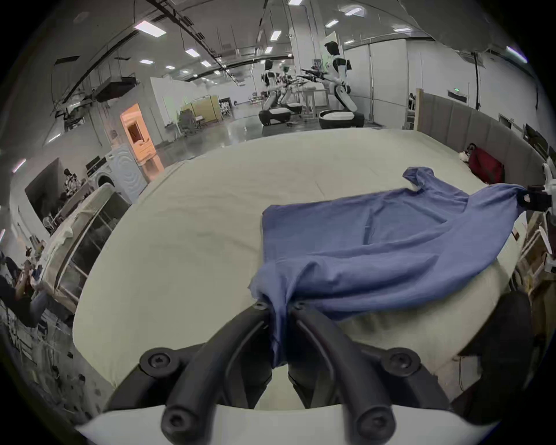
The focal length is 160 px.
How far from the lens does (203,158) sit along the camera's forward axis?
2.803 ft

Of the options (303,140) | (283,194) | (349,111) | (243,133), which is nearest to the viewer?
(283,194)

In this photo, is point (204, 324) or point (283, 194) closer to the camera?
point (204, 324)

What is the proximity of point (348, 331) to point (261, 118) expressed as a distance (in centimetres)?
391.4

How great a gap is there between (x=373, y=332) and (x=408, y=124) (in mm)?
3148

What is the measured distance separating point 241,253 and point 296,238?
0.366 ft

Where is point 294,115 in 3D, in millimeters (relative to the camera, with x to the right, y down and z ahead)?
(445, -2900, 3827)

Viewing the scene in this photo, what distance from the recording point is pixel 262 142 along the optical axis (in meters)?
0.857

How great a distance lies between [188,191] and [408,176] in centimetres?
78.3

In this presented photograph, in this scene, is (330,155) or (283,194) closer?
(283,194)

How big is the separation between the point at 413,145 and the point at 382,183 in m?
0.599

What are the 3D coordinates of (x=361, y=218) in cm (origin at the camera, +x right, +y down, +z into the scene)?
(15.6, -0.9, 28.2)

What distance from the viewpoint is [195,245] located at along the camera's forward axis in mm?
350

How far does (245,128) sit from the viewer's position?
385.3cm

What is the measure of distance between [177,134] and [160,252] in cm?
698.9

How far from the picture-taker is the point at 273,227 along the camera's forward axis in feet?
1.128

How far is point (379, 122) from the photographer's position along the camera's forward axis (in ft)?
8.087

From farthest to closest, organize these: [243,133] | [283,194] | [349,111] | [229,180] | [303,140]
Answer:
[243,133], [349,111], [303,140], [229,180], [283,194]

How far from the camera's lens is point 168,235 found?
1.303 ft

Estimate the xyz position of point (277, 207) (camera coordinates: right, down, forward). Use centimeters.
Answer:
(-0.2, -3.8, 39.1)

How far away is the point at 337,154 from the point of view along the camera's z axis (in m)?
0.600

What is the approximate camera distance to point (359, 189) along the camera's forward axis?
0.410 meters

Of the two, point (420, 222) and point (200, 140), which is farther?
point (200, 140)
